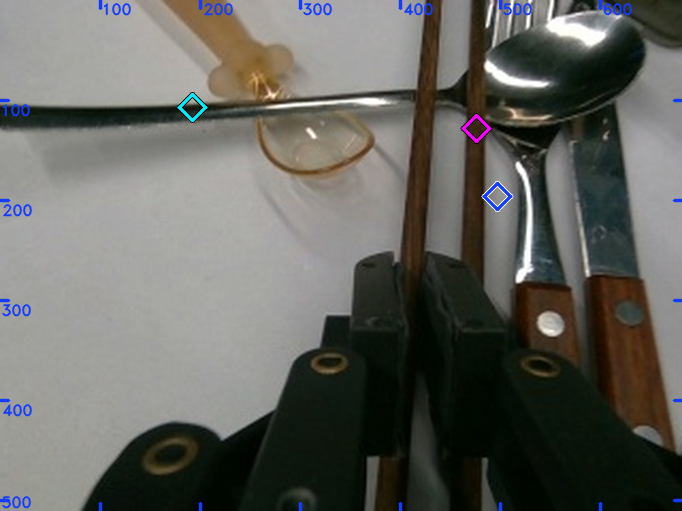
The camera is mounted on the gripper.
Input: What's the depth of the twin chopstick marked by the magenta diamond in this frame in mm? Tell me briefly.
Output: That's 125 mm.
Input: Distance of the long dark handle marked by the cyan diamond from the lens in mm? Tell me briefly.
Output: I'd say 131 mm.
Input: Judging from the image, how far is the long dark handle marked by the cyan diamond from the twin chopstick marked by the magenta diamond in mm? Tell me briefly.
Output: I get 79 mm.
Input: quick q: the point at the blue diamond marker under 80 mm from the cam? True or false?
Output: False.
